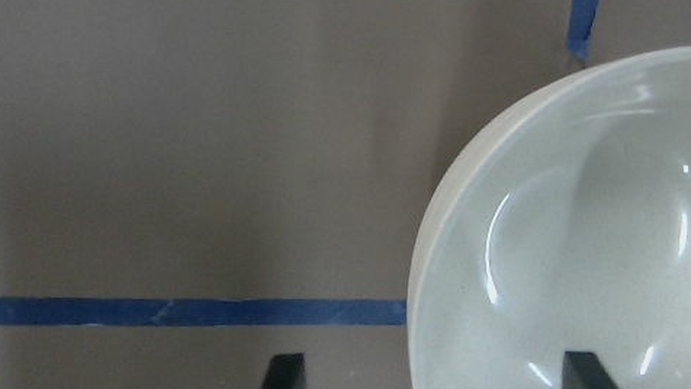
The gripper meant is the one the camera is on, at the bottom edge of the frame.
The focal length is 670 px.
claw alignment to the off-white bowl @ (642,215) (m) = 0.09 to the right and 0.02 up
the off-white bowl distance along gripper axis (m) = 0.10
